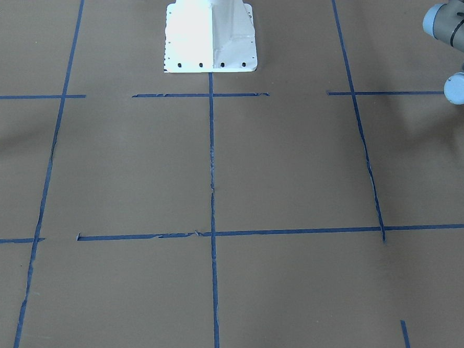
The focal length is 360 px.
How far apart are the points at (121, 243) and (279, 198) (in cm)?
38.5
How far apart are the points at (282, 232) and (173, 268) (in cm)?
26.2
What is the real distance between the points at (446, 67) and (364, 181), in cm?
48.8
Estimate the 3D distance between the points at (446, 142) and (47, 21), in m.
1.20
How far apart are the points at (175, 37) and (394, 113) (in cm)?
66.6
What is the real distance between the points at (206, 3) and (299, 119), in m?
0.37
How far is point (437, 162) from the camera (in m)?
0.94
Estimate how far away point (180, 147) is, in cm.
92.6
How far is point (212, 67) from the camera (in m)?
1.01
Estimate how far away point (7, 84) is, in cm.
97.8
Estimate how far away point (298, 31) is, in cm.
111.7
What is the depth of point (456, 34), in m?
0.84
